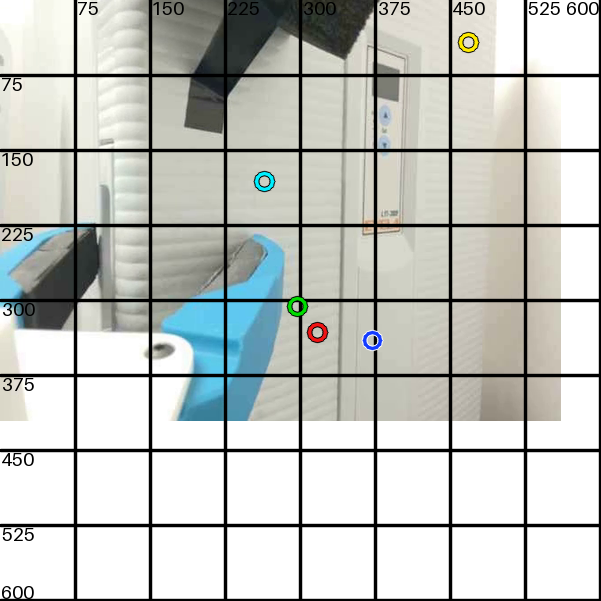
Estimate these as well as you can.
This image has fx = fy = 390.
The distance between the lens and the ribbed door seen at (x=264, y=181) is 14.4 cm.
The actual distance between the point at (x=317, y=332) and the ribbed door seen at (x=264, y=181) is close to 6.7 cm.
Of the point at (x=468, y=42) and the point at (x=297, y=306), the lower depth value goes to the point at (x=297, y=306).
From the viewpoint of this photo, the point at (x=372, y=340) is 17.9 cm away.
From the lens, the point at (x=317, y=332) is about 16.2 cm away.
